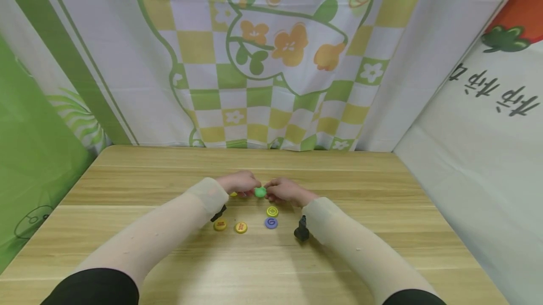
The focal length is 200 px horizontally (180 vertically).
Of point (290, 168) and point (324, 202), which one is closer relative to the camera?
point (324, 202)

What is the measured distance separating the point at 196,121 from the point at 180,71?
0.170 metres

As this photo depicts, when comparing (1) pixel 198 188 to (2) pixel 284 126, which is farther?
(2) pixel 284 126

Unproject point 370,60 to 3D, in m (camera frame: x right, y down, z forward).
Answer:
(0.250, -0.249, 0.500)

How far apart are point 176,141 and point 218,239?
39.6 cm

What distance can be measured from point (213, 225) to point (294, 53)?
502 millimetres

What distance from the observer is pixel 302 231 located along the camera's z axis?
44.7cm

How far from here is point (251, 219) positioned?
1.707ft

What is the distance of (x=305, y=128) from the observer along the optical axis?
2.050 feet

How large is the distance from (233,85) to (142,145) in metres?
0.404

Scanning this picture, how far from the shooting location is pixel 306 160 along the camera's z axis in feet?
2.281

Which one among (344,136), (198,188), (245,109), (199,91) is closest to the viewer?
(198,188)

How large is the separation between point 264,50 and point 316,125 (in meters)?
0.321

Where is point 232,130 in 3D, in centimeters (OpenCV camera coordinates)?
(-11.6, -7.8, 66.7)

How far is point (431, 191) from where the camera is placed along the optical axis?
2.011ft

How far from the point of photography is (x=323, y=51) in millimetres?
450

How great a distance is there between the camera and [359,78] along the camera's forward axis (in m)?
0.538

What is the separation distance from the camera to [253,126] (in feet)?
2.177

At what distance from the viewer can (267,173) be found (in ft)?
2.058

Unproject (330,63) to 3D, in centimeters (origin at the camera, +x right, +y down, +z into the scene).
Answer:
(14.1, -22.6, 46.6)

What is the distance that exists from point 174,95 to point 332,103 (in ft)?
1.464

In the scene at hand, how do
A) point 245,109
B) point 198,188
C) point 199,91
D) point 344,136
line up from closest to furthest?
point 198,188, point 199,91, point 245,109, point 344,136

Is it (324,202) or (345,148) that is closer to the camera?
(324,202)
